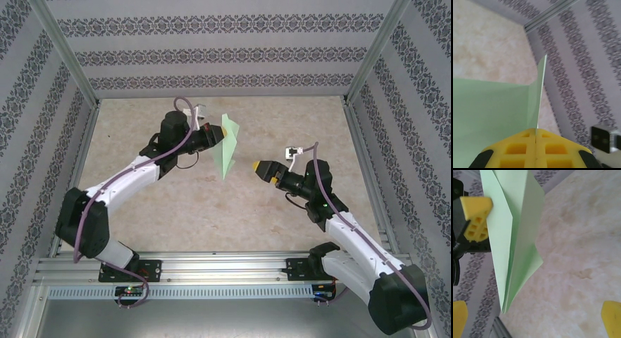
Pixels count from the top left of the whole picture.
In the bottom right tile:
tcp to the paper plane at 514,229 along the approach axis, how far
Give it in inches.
Approx. 3.3 inches.

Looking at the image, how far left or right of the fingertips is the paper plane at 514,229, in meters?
About 0.022 meters left, I think.

